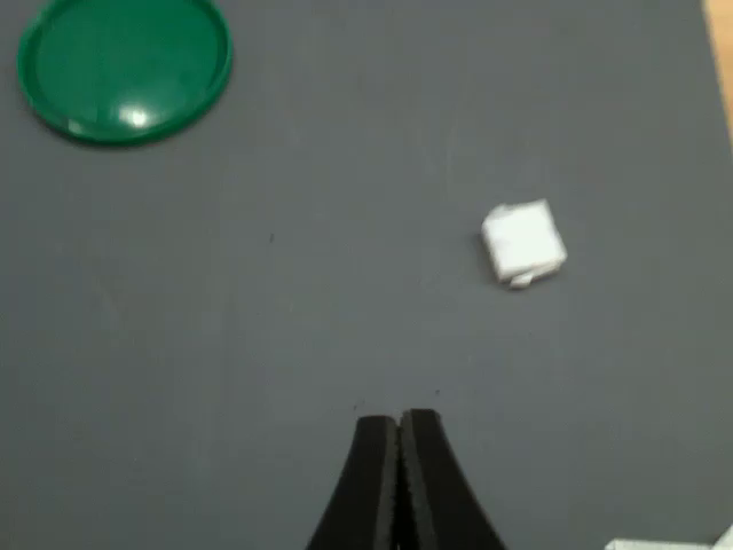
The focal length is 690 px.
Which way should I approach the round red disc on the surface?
There is no red disc in view; the round one is green and lies at the top left.
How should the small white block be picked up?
Open the jaws, then grip it gently by opposite sides.
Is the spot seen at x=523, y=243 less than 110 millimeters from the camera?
no
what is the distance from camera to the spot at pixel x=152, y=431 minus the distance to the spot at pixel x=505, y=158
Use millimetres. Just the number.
-39
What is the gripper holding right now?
The gripper isn't holding anything; its jaws are closed and empty.
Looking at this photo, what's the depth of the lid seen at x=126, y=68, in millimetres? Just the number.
293
